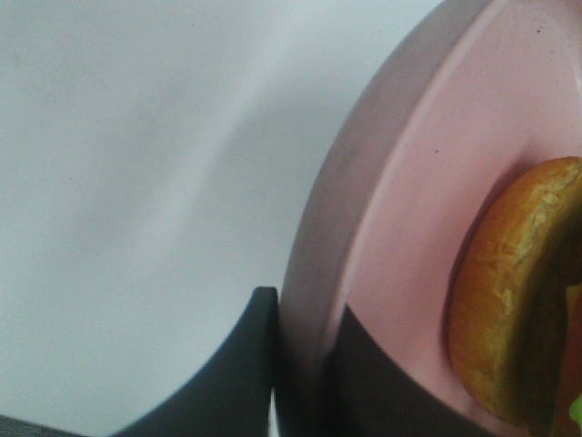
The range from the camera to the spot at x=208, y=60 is 25.0cm.
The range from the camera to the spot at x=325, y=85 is 31.0cm.
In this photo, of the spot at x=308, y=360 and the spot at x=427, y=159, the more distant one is the spot at x=427, y=159.
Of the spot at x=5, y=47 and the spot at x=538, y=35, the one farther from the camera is the spot at x=5, y=47.
